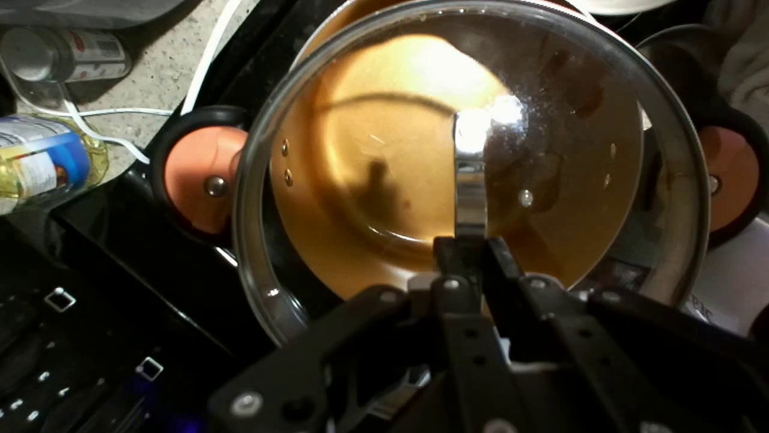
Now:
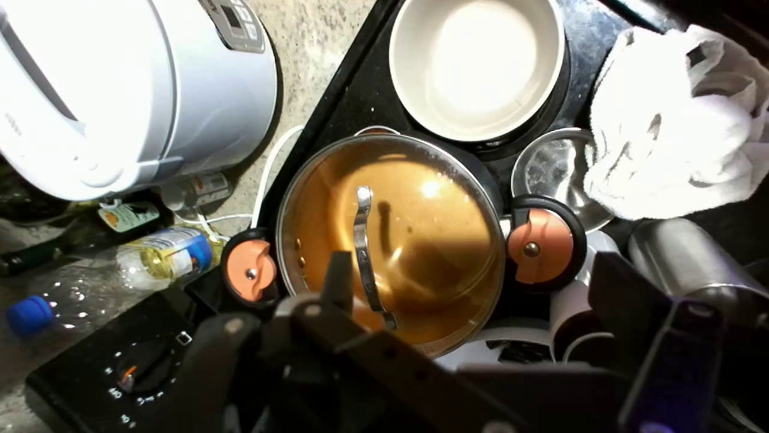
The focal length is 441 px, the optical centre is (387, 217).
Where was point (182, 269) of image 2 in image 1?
[40, 183]
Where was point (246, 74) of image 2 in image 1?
out of view
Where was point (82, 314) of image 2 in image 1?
out of view
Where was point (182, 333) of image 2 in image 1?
[57, 290]
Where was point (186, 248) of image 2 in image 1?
[46, 150]
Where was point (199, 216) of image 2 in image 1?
[67, 105]
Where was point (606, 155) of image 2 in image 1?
out of view
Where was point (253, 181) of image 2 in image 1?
[170, 57]
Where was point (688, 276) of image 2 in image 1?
out of view
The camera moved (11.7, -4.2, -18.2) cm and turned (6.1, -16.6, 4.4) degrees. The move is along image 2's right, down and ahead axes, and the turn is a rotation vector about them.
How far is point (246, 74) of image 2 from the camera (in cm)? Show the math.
Same point in image 1: out of view, so can't triangulate
Estimated depth ~ 52.1 cm
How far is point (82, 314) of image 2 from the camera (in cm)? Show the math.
Same point in image 1: out of view, so can't triangulate
Estimated depth ~ 76.9 cm
